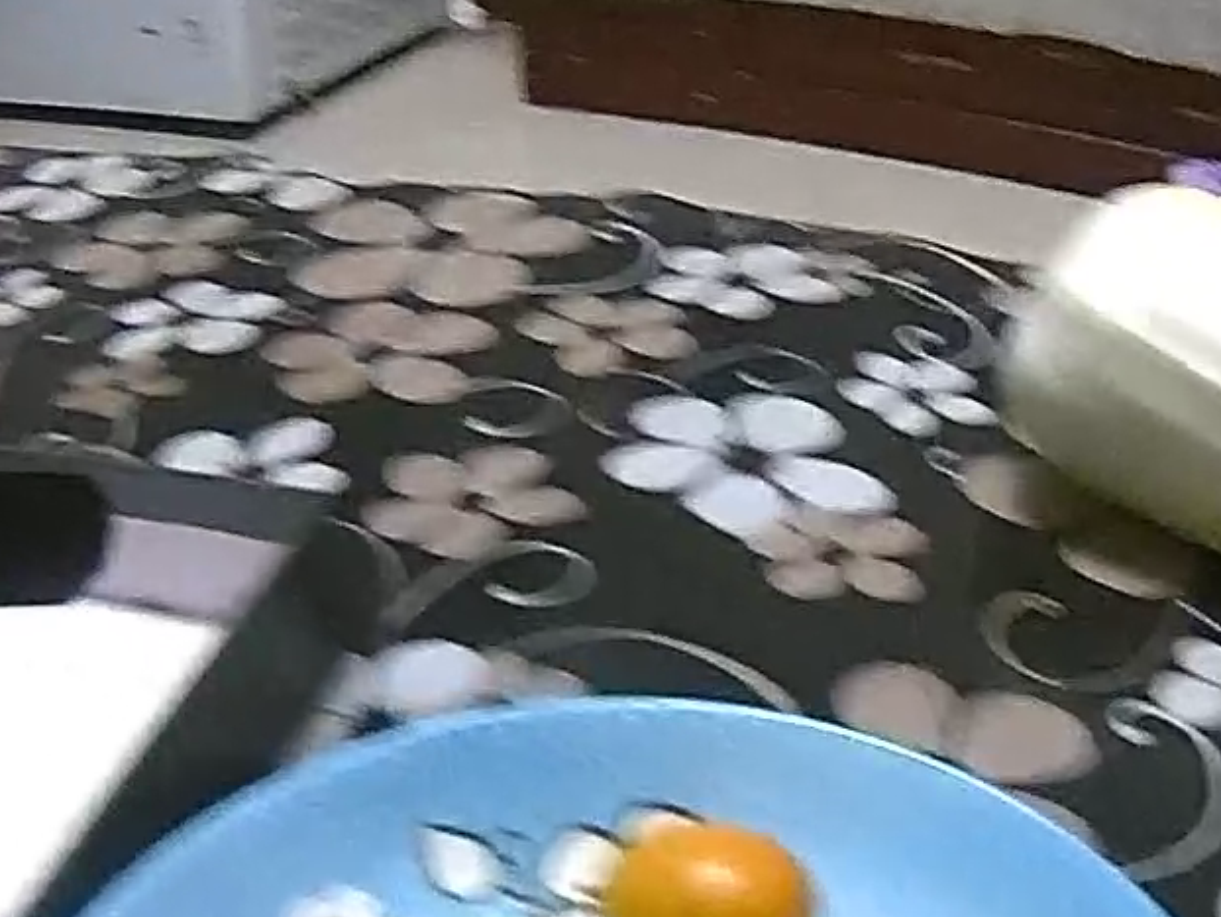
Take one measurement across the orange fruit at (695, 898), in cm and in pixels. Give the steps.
Actual size ~ 3.6 cm
Edge pixels: (607, 885), (813, 916)
Size in pixels = sqrt((813 - 607)**2 + (916 - 885)**2) = 208 px
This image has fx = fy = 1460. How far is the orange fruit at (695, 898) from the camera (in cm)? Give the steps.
Depth = focal length * actual size / size in pixels = 1460 * 3.6 / 208 = 25.3 cm
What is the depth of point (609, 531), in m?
0.38
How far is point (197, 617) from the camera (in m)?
0.35
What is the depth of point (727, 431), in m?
0.42
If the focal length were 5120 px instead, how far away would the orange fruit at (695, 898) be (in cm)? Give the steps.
Depth = focal length * actual size / size in pixels = 5120 * 3.6 / 208 = 88.6 cm
